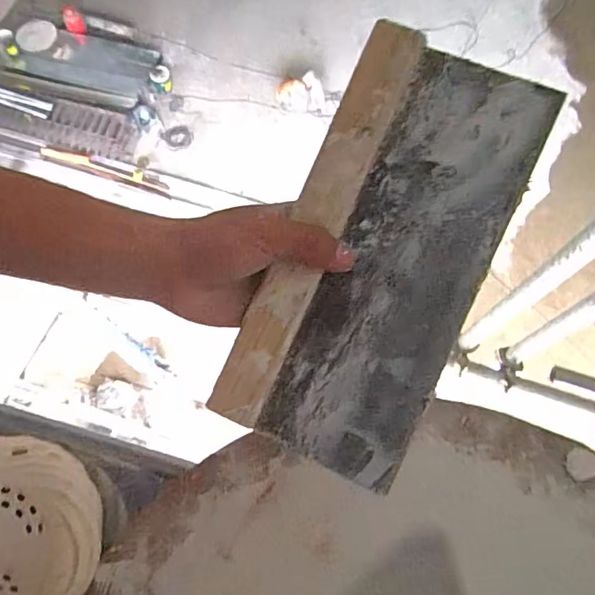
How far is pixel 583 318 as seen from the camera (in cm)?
105.7

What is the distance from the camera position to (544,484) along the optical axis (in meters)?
0.418

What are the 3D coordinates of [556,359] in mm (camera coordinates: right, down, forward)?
(738, 176, 1414)

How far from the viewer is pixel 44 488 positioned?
15.51 inches

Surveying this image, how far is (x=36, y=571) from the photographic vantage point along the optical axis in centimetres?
37.0

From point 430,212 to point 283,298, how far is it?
0.099 metres

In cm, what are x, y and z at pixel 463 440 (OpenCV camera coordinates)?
(14.5, 12.4, 43.2)

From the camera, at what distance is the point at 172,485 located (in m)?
0.425

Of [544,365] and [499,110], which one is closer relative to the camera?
[499,110]

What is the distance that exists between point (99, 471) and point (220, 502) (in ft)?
0.444

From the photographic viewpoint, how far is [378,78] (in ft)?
0.941

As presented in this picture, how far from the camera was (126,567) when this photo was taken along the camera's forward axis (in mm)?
401

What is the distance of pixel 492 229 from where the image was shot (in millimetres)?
280

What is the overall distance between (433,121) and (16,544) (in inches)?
16.53

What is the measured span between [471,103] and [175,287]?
20.2 cm

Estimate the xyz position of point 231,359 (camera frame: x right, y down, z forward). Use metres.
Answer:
(-0.039, 0.037, 0.293)

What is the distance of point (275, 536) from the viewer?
1.344ft

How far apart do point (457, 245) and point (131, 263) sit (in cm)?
18.5

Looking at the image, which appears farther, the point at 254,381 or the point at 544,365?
the point at 544,365

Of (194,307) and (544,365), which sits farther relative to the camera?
(544,365)

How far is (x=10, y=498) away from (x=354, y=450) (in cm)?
28.5
